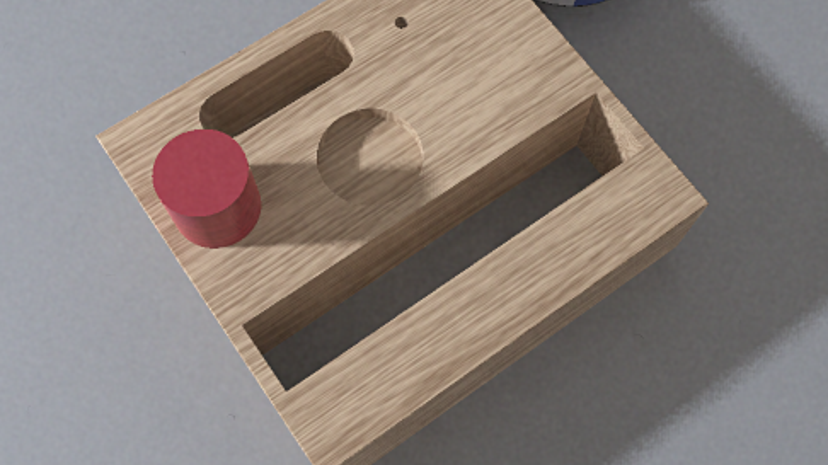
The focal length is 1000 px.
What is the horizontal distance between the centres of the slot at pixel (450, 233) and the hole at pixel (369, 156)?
4.5 cm.

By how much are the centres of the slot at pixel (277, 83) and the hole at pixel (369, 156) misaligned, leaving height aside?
4.9 cm.

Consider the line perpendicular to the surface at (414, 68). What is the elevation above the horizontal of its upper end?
90°.

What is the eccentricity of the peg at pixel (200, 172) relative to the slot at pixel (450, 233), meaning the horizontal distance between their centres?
8.9 cm.

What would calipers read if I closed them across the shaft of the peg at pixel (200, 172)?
3.4 cm.

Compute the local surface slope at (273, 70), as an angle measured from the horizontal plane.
89°.

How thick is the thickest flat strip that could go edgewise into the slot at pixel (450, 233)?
3.0 cm.

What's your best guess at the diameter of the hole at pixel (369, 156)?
4.2 cm.

